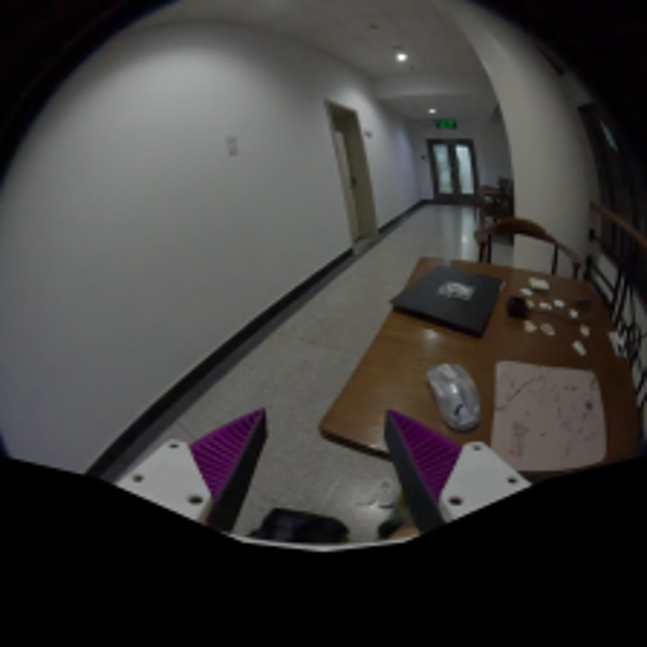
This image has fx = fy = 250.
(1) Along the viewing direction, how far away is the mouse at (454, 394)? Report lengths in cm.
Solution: The depth is 31.8 centimetres.
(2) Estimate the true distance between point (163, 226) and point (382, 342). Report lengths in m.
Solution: Around 1.439 metres.
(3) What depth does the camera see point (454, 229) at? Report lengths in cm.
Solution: Around 379.4 centimetres.
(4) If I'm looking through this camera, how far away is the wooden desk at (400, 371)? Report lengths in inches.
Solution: Its depth is about 16.5 inches.
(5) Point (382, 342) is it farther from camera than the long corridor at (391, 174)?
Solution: No.
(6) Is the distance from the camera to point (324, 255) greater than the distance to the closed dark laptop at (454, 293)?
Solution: Yes.
